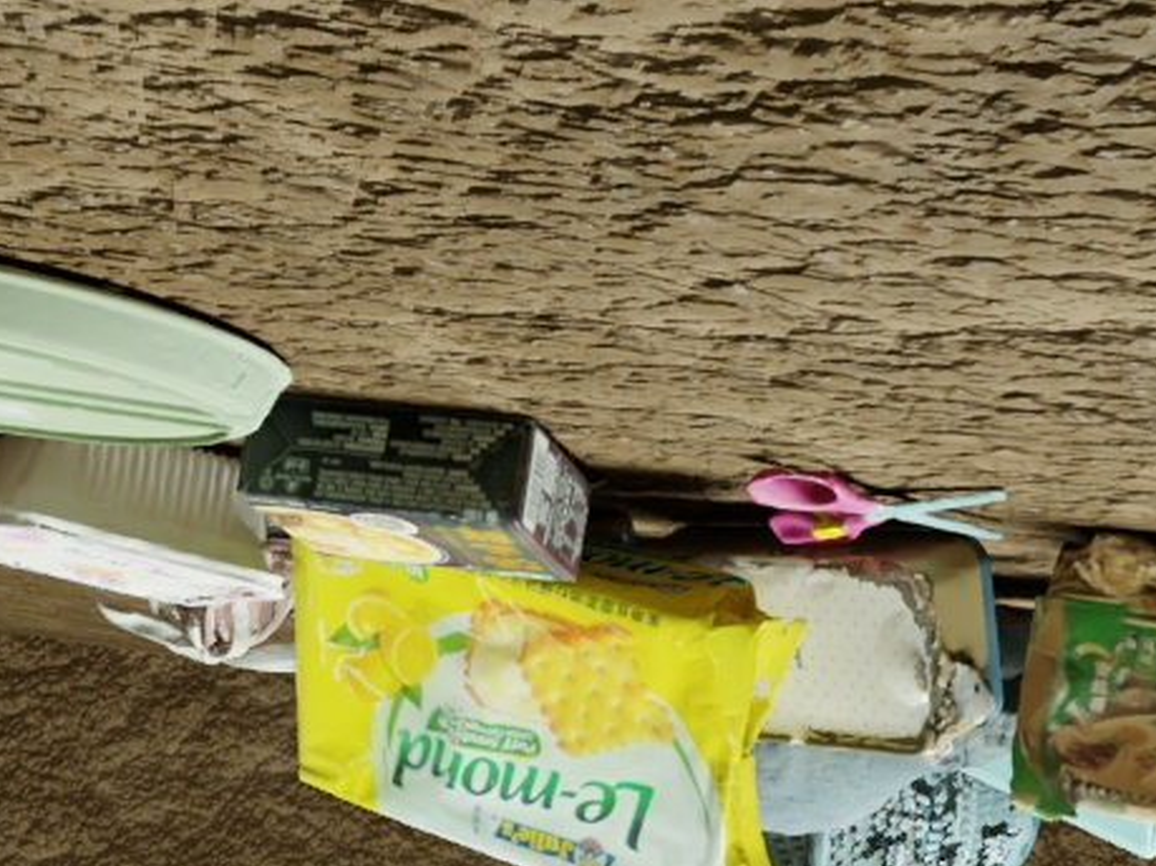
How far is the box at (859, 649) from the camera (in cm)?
99.9
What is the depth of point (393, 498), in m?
0.88
